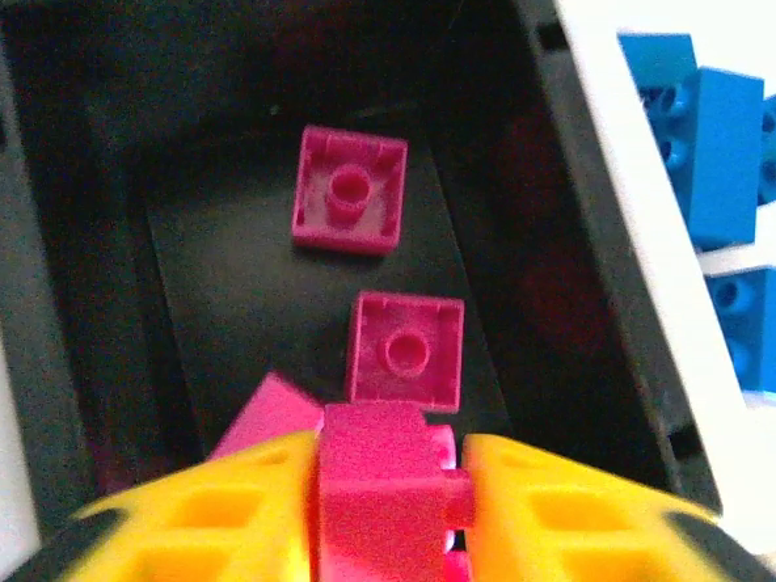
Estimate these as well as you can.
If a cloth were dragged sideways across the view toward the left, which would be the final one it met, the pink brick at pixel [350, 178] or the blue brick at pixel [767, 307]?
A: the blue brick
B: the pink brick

B

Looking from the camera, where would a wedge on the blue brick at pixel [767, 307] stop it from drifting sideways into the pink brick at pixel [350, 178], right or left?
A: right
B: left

B

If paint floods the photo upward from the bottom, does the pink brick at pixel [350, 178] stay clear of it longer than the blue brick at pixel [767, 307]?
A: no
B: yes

B

